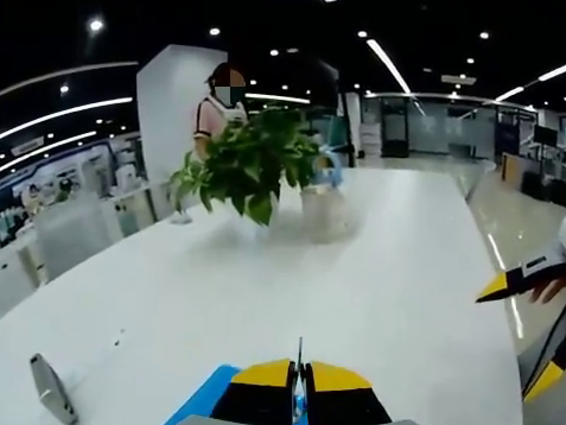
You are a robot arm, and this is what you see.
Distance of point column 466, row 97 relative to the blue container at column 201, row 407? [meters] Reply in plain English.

approx 6.54 m

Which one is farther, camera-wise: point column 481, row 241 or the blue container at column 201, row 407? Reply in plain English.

Point column 481, row 241 is further away.

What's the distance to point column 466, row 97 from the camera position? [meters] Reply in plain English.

Its depth is about 4.18 m.

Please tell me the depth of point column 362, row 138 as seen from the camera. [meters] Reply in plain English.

It's about 5.50 m away.

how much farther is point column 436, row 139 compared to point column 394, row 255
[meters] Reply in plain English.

Point column 436, row 139 is 4.33 m farther back.

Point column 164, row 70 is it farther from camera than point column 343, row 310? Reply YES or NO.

YES

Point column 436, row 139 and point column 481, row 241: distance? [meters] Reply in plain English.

Around 5.57 m.

